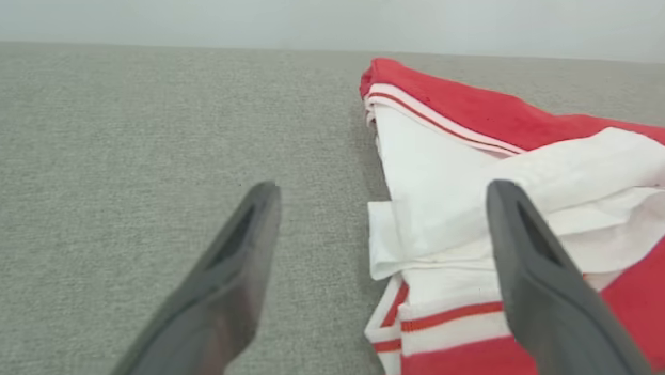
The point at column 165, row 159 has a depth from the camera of 25.6 centimetres.
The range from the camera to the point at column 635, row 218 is 19.9 centimetres.
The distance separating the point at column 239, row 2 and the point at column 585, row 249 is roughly 41.3 centimetres.
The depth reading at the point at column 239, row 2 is 50.3 centimetres.
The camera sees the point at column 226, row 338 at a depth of 8.4 centimetres.
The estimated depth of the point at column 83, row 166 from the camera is 24.8 centimetres.
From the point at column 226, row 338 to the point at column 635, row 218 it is 17.8 centimetres.
